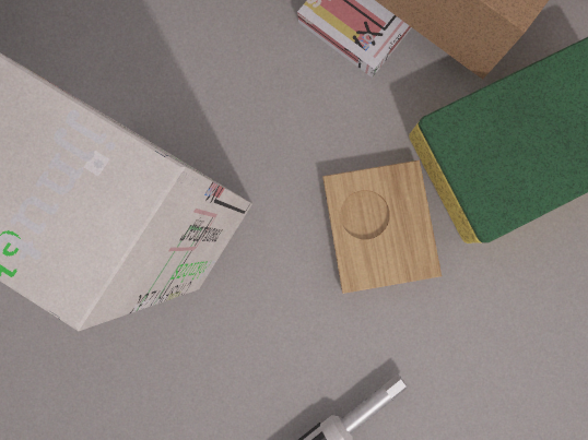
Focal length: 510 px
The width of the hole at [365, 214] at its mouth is 2.7 cm.
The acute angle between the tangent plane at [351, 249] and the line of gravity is 90°.
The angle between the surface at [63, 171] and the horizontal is 0°.
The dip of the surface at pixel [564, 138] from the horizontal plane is 0°.
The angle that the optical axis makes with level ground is 85°.
